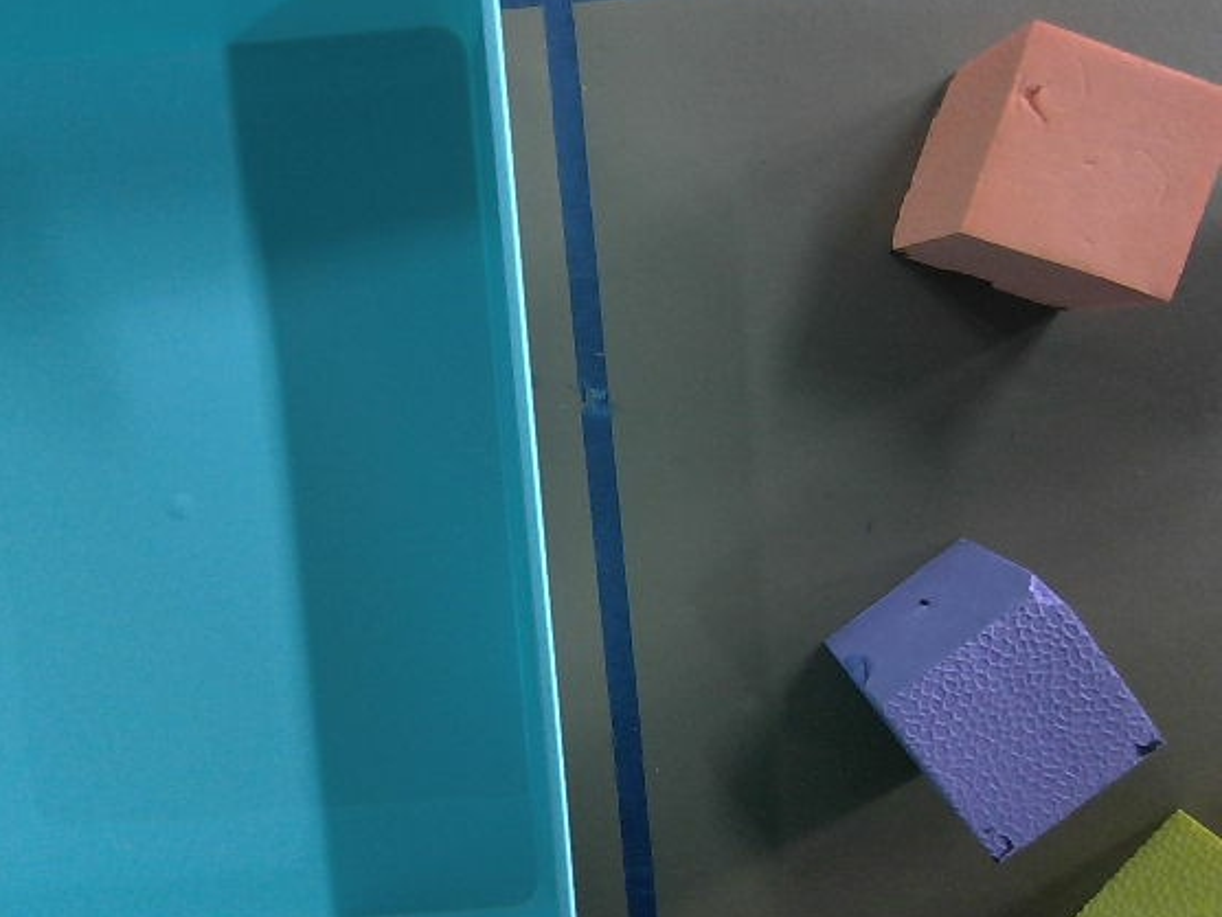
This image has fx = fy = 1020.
Any idea how wide the block at pixel (981, 668) is? -> 62 mm.
